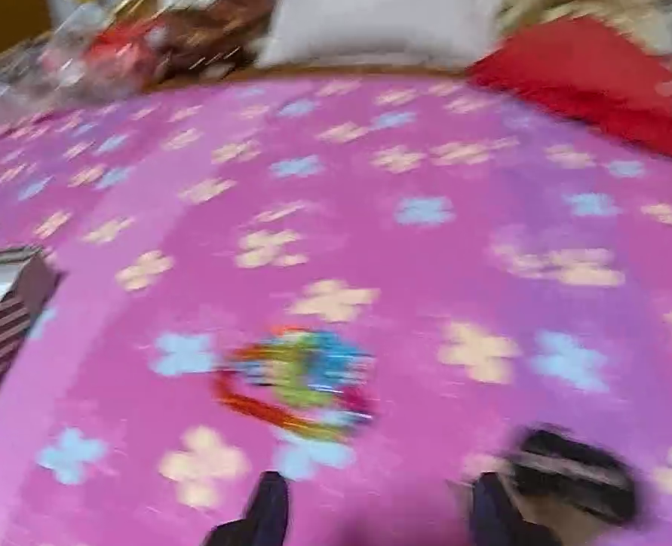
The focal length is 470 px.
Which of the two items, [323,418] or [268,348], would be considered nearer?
[323,418]

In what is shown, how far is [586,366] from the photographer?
0.228 meters

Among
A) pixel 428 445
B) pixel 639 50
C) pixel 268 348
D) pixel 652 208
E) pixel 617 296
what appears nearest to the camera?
pixel 428 445

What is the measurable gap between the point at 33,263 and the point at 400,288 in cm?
26.8

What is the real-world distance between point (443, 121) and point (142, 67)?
0.624 meters

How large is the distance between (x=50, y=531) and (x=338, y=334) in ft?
0.638

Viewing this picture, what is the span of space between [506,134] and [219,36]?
1.888 feet

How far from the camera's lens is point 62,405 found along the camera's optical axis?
0.784 feet

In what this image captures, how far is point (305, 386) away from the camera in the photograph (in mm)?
225

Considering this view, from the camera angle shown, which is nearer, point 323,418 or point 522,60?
point 323,418

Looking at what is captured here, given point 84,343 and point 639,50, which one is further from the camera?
point 639,50

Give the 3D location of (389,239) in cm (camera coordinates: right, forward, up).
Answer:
(3.7, 32.1, 2.4)

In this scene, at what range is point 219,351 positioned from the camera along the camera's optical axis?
0.258 metres

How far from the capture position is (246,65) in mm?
819

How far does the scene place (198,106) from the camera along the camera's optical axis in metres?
0.580

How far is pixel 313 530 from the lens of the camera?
17.7 centimetres

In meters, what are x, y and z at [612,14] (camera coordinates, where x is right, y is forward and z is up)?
(0.501, 0.679, 0.531)

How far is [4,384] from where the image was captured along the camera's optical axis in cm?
25.6

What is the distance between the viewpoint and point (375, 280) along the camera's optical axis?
11.43 inches

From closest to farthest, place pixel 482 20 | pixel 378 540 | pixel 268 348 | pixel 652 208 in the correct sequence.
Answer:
pixel 378 540 → pixel 268 348 → pixel 652 208 → pixel 482 20

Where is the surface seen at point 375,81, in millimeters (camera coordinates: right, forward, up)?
(47, 584, 258)

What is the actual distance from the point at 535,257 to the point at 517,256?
0.013 metres

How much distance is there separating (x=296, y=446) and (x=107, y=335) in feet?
0.509
